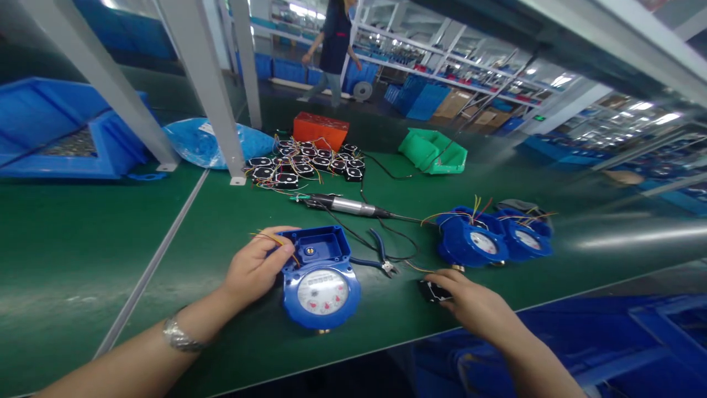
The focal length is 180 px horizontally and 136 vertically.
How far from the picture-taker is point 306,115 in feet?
1.79

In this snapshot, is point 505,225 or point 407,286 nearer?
point 407,286

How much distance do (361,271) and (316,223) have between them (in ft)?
0.49

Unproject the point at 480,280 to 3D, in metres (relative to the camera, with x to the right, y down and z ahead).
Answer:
(0.280, 0.222, 0.362)

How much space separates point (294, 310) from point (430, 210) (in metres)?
0.42

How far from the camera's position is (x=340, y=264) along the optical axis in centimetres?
22.3

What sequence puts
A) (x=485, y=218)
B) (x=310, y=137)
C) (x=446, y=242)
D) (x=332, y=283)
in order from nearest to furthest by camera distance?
(x=332, y=283) < (x=446, y=242) < (x=485, y=218) < (x=310, y=137)

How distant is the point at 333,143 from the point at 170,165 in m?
0.42

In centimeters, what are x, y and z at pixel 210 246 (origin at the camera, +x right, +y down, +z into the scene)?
(-23.7, 10.9, 30.7)

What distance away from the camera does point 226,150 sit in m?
0.34

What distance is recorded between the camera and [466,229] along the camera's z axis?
329mm

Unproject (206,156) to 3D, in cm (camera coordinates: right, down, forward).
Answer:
(-31.1, -12.7, 39.1)

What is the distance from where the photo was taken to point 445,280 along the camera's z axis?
27.1 centimetres

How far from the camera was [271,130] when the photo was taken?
15.095 feet

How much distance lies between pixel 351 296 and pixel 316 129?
552mm

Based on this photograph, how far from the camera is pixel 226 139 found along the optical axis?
1.029ft

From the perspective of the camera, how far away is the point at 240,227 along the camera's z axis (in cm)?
32.9

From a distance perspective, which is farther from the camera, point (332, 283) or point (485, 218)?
point (485, 218)

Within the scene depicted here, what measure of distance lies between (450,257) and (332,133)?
1.718 ft

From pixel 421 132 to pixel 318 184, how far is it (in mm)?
499

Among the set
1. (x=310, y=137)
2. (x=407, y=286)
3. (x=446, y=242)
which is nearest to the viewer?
(x=407, y=286)

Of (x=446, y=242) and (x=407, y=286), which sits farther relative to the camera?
(x=446, y=242)

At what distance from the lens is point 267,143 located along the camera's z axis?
0.48 meters
